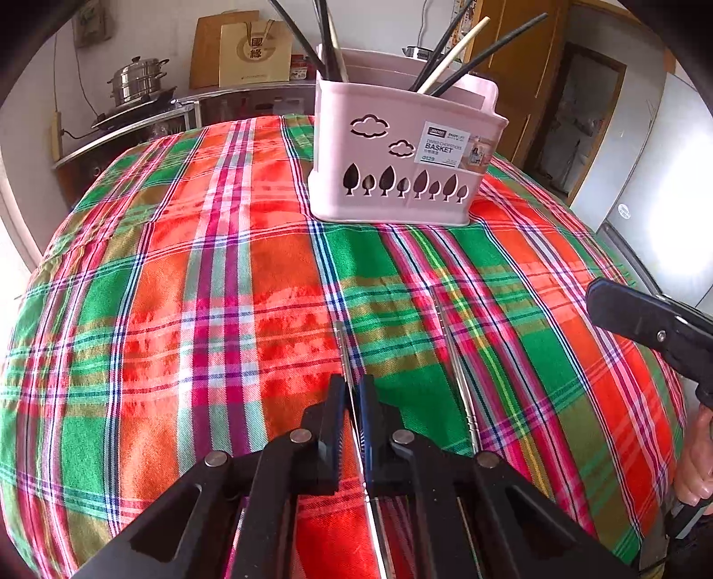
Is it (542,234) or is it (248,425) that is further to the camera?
(542,234)

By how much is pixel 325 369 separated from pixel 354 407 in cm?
2.6

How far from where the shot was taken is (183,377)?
114 millimetres

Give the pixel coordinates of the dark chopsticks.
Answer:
(329, 40)

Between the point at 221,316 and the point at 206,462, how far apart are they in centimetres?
9.3

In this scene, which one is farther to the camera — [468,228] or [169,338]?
[468,228]

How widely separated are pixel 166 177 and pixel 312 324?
26.7 centimetres

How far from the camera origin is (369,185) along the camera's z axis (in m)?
0.19

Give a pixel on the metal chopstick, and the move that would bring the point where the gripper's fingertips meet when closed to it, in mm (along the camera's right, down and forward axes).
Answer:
[345,356], offset (-4, -12, 6)

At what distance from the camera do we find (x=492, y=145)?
167mm

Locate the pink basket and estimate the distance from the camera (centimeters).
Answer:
[401, 164], 17.8 centimeters

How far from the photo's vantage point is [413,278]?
0.18 meters

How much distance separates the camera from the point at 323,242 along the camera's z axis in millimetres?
181

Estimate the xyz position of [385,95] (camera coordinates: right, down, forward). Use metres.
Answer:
(0.020, -0.136, 0.132)

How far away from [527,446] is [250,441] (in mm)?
141

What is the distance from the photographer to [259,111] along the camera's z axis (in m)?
1.02

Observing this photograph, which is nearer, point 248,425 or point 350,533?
point 350,533

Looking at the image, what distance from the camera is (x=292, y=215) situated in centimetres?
19.7

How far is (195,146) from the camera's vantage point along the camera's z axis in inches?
11.75

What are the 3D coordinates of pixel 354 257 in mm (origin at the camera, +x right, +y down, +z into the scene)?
(0, -35, 176)
